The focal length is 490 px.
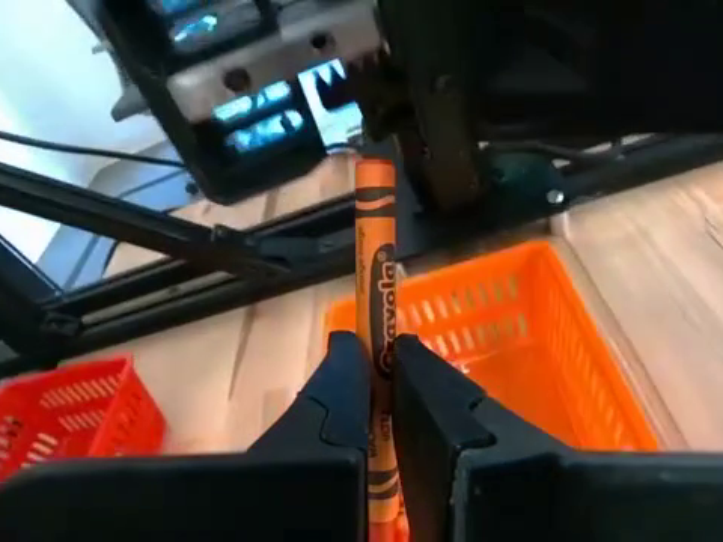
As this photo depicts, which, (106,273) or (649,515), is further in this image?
(106,273)

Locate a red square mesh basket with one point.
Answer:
(47, 422)

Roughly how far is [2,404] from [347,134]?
358 mm

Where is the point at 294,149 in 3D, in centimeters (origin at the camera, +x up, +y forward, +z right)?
(3.2, 12.9, -1.8)

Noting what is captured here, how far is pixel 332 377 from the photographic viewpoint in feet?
0.26

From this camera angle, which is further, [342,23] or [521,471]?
[342,23]

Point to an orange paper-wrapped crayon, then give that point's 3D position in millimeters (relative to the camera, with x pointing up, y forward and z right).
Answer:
(375,301), at (-6, 98, 3)

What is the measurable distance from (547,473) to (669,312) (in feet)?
0.81

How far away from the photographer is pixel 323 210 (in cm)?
39.0

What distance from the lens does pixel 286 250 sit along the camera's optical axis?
34.6cm

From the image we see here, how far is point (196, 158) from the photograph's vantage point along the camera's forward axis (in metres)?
0.12

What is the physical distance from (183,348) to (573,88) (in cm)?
34.2

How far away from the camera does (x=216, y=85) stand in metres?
0.11

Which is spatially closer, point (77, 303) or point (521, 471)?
point (521, 471)

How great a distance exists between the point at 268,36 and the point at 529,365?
20.2 cm

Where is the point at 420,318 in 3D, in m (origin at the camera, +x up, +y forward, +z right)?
(-0.024, 0.252, 0.030)

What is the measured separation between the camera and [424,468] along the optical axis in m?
0.07

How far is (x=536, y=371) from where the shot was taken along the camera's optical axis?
0.24 meters

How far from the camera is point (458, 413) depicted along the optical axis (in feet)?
0.23
